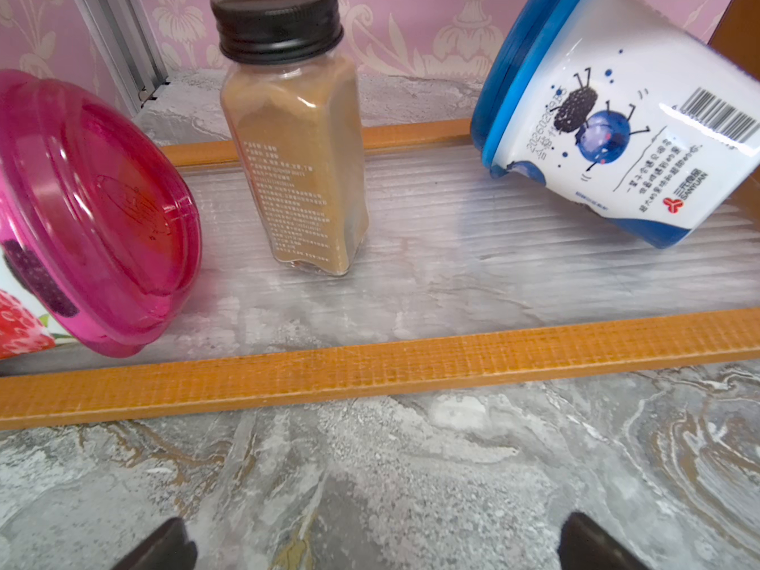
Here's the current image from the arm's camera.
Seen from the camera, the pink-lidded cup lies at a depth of 12cm.
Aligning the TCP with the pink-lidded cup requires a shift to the left.
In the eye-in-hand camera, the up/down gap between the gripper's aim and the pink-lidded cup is 5cm up.
